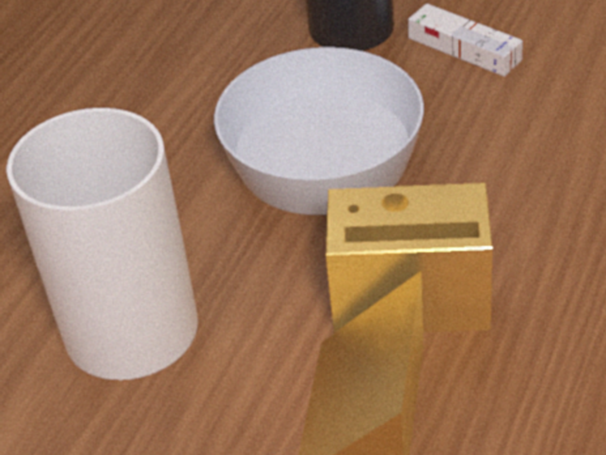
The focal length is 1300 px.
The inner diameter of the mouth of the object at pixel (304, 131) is 12.3 cm.
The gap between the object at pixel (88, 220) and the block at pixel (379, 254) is 7.5 cm.
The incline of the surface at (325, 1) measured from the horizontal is 90°.
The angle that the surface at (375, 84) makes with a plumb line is 16°.
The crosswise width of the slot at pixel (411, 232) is 1.2 cm.
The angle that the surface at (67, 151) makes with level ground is 90°.
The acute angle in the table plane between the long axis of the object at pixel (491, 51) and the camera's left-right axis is 39°.
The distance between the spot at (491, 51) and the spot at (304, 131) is 13.8 cm.
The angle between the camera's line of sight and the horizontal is 44°.
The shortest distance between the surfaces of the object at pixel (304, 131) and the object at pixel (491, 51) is 7.0 cm.
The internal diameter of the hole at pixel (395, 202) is 1.5 cm.
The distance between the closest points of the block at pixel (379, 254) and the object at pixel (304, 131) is 3.7 cm.
